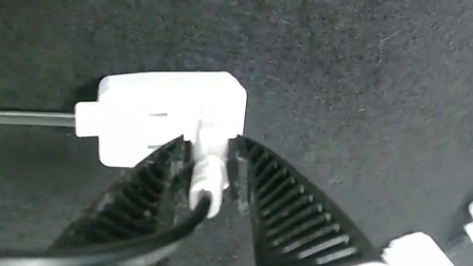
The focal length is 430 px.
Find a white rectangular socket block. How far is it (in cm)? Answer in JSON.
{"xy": [140, 111], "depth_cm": 14.5}
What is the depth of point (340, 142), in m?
0.194
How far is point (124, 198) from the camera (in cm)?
10.1
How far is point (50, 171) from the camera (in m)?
0.158
